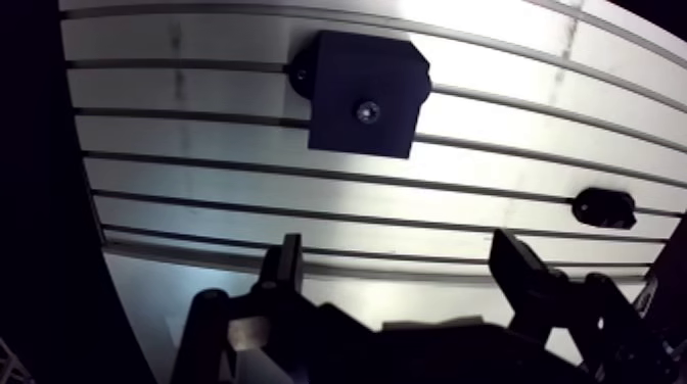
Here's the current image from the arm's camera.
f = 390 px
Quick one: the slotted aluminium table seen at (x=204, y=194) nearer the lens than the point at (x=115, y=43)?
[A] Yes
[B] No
[B]

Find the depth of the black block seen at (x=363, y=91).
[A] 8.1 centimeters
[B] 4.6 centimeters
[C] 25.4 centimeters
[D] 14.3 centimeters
[C]

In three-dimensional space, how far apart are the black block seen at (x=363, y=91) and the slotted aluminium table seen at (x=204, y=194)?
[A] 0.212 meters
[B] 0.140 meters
[A]

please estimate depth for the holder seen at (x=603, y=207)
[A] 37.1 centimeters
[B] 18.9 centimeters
[A]

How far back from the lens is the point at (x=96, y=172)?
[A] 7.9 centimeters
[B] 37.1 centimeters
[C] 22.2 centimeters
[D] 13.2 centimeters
[B]

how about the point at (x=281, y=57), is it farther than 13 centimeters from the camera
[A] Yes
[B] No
[A]

